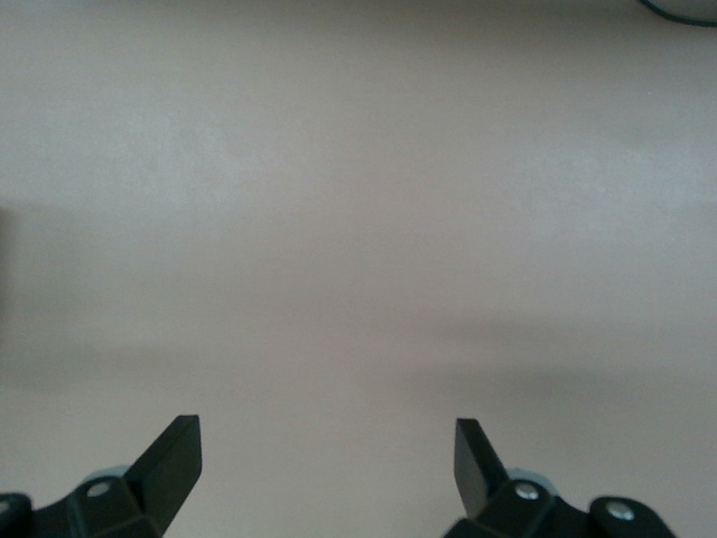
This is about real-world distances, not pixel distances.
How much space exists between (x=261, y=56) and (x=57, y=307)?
16.80 inches

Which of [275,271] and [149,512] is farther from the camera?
[275,271]

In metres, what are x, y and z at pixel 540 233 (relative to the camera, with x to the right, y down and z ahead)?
(0.238, -0.049, 0.575)

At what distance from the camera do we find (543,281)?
58.2cm

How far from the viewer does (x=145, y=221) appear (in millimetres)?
565

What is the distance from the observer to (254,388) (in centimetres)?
59.0

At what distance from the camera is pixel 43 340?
1.899 ft

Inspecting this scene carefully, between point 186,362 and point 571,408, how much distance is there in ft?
1.755

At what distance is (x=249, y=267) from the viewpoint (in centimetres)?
57.4

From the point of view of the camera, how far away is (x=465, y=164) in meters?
0.564

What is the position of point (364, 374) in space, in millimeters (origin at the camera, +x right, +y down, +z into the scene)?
(4, 142, 591)

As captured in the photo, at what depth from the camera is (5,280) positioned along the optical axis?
0.570 m

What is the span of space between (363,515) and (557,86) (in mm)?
638

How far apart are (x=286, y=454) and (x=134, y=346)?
253 mm

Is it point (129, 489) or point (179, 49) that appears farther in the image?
point (179, 49)

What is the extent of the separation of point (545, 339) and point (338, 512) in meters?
0.378

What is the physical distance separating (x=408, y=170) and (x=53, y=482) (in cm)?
65.0

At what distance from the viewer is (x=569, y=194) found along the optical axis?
0.570m

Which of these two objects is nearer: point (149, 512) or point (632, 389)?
point (149, 512)

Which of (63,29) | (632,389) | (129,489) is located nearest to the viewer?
(129,489)

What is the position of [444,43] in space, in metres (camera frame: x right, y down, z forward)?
(0.105, -0.290, 0.548)

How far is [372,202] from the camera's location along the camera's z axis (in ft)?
1.861

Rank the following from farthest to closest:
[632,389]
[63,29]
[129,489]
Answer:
[632,389] → [63,29] → [129,489]
